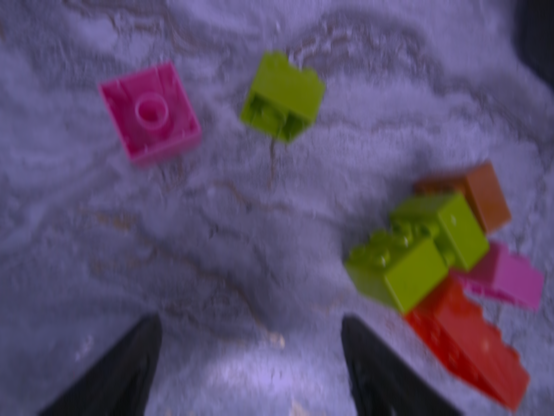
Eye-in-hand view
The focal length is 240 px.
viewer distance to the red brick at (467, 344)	126 millimeters.
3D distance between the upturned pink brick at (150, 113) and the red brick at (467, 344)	178 millimeters.
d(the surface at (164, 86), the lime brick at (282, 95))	54 millimeters.
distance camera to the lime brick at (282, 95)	101 millimeters.
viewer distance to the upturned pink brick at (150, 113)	98 millimeters.
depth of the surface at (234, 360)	121 millimeters.
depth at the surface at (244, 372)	123 millimeters.
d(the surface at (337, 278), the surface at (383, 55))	138 millimeters.
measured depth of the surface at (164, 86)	101 millimeters.
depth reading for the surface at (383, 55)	161 millimeters.
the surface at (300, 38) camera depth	142 millimeters.
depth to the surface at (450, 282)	127 millimeters.
